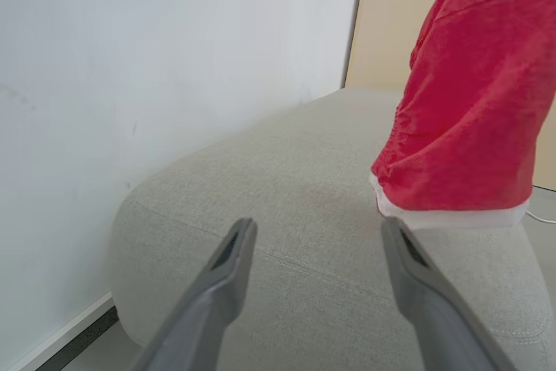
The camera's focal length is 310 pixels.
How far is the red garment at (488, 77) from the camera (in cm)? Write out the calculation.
Real size ≈ 10.3 cm
Endpoints: (412, 53), (552, 98)
Size in the image = √((552 - 412)² + (98 - 53)²) = 147 px
Depth = focal length × real size / size in the image = 310 × 10.3 / 147 = 21.7 cm
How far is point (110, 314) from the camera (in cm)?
57.0
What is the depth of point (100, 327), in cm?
55.7
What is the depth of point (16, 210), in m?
0.381
